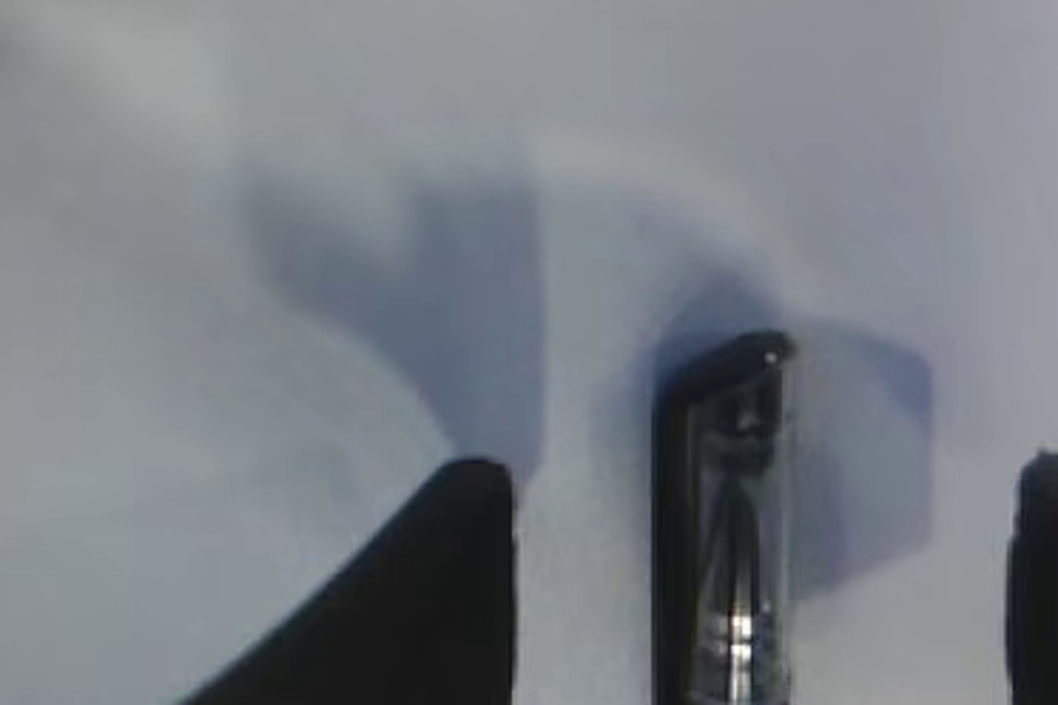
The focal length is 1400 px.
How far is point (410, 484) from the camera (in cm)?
12.6
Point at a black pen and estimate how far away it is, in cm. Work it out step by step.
Location: (726, 405)
Edges: (654, 624), (785, 626)
Apparent size = sqrt((785 - 654)^2 + (626 - 624)^2) = 131 px
Physical size: about 1.2 cm
Distance from the camera = focal length * physical size / apparent size = 1400 * 1.2 / 131 = 12.8 cm
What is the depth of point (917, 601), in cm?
13.5
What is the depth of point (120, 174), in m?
0.116
